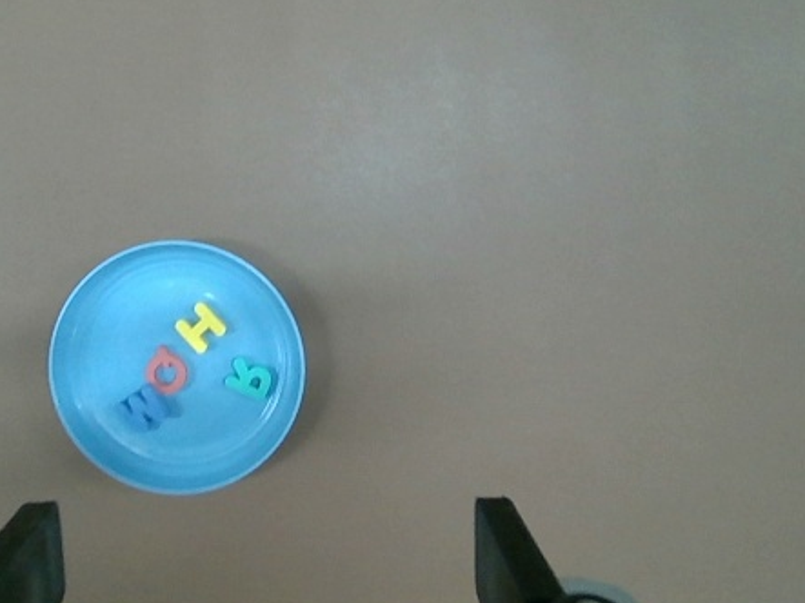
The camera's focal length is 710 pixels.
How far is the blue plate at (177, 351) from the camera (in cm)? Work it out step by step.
Real size ≈ 19.6 cm
Opposite edges: (49, 367), (304, 367)
Size in the image = 304 − 49 = 255 px
Depth = focal length × real size / size in the image = 710 × 19.6 / 255 = 54.6 cm
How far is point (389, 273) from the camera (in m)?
0.558
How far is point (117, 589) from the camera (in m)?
0.575
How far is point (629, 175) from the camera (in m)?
0.553
